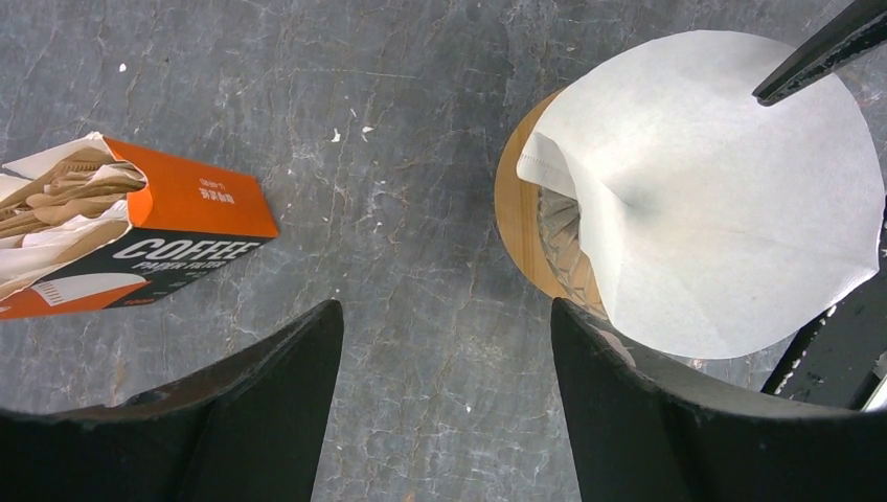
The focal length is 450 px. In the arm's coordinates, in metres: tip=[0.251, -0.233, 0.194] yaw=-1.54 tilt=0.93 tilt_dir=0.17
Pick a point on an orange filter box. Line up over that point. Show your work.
Orange filter box: pixel (195, 220)
Where the gripper would land: (495, 286)
Error right in the picture ~ -0.168 m
Error up in the picture ~ 0.043 m
Picture right, in the arm's axes = (cos(yaw), sin(yaw)) = (cos(-1.54), sin(-1.54)) = (0.031, -1.000)
Picture up, in the arm's axes = (-sin(yaw), cos(yaw)) = (1.000, 0.031)
Move = error right * picture right + error up * picture up = -0.168 * (0.031, -1.000) + 0.043 * (1.000, 0.031) = (0.038, 0.169) m
Goal = tip + move = (0.251, -0.233) + (0.038, 0.169) = (0.289, -0.064) m
Length of the move = sqrt(0.038**2 + 0.169**2) = 0.173 m
Lined up before the move (within 0.02 m)? 0.173 >= 0.02, so no
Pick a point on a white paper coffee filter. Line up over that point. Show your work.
White paper coffee filter: pixel (741, 156)
Where the gripper would land: (495, 286)
Error right in the picture ~ 0.098 m
Error up in the picture ~ 0.050 m
Picture right, in the arm's axes = (cos(yaw), sin(yaw)) = (cos(-1.54), sin(-1.54)) = (0.031, -1.000)
Picture up, in the arm's axes = (-sin(yaw), cos(yaw)) = (1.000, 0.031)
Move = error right * picture right + error up * picture up = 0.098 * (0.031, -1.000) + 0.050 * (1.000, 0.031) = (0.053, -0.096) m
Goal = tip + move = (0.251, -0.233) + (0.053, -0.096) = (0.304, -0.329) m
Length of the move = sqrt(0.053**2 + (-0.096)**2) = 0.110 m
Lined up before the move (within 0.02 m)? 0.110 >= 0.02, so no
